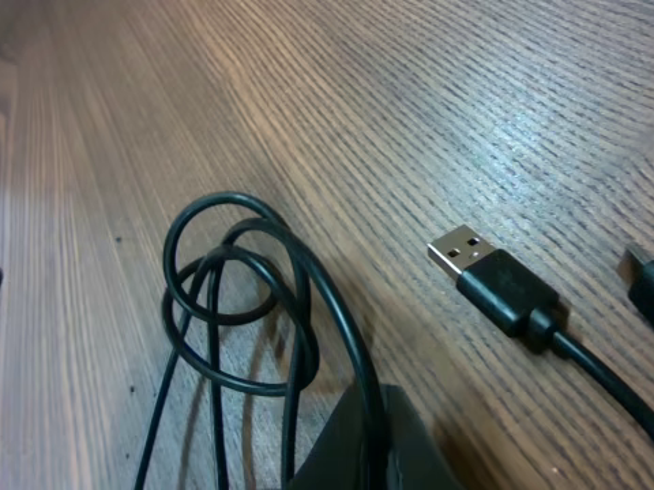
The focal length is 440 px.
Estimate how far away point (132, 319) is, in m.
0.188
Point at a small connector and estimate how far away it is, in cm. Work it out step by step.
Pixel: (507, 291)
Opposite edges: (478, 307), (517, 261)
Size in pixels = √((517 − 478)² + (307 − 261)²) = 60 px
Physical size ≈ 1.4 cm
Distance from the camera = focal length × physical size / size in pixels = 440 × 1.4 / 60 = 10.3 cm
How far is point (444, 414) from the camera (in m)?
0.105
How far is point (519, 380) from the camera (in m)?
0.098
